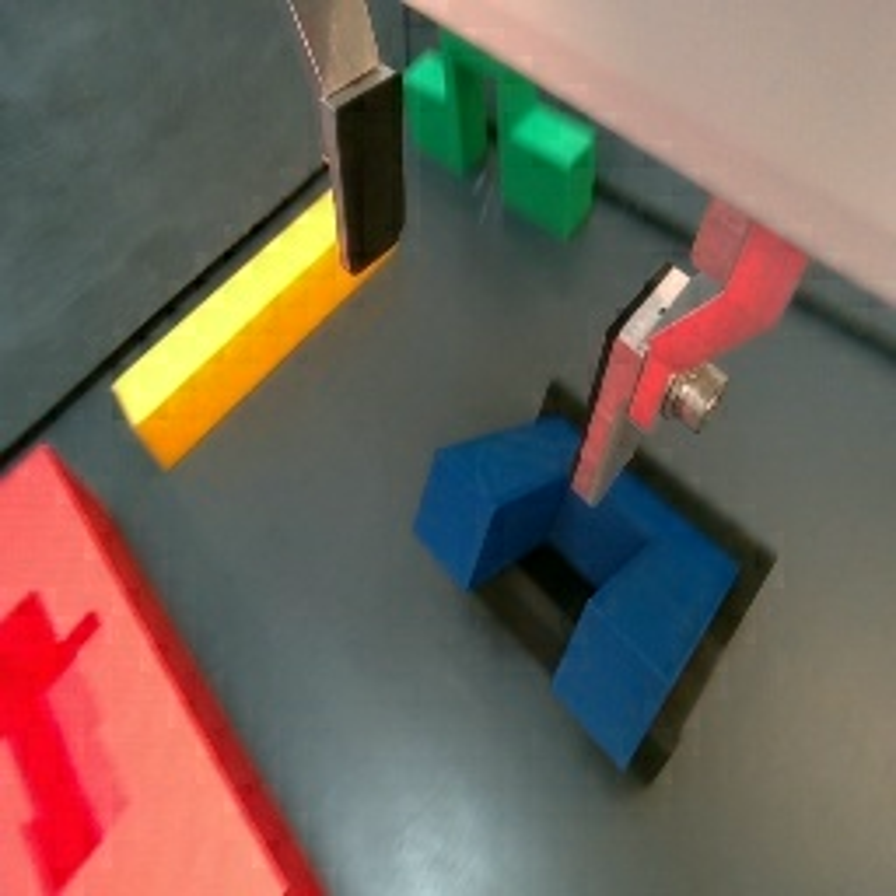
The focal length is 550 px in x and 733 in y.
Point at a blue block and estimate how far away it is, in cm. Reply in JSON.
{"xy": [488, 502], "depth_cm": 19.7}
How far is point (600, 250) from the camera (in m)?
0.375
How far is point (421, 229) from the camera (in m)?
0.411
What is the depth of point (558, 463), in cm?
24.1
